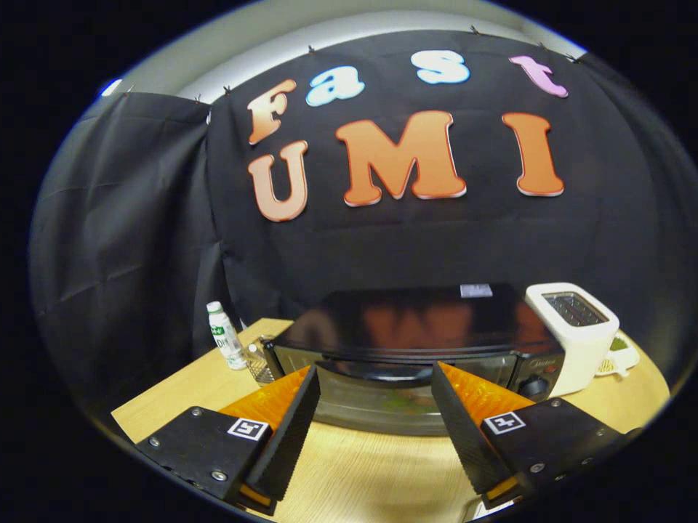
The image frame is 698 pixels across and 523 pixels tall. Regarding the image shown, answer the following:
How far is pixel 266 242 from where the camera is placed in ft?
2.716

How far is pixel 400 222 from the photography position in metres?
0.617

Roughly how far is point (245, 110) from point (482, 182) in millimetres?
958

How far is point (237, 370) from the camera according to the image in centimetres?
45.6

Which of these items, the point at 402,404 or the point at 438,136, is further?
the point at 438,136

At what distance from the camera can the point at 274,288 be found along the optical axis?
0.863 meters

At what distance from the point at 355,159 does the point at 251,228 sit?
1.530 feet

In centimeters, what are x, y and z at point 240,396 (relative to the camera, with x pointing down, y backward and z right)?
(30.7, -36.9, -22.9)

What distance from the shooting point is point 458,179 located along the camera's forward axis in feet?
1.734

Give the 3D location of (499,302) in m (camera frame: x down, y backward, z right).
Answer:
(0.060, -0.259, 0.193)

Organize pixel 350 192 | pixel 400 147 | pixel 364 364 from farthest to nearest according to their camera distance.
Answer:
1. pixel 350 192
2. pixel 400 147
3. pixel 364 364

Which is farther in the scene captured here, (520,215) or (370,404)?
(520,215)

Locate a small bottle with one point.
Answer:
[225, 335]

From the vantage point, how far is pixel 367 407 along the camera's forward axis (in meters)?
0.237

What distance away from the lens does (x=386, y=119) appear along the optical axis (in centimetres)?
55.7

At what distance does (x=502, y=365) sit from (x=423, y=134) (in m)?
0.625

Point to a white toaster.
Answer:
(574, 334)

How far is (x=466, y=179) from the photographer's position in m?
0.521

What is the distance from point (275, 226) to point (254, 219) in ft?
0.337

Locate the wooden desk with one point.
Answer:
(363,472)

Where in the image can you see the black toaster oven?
(406, 327)
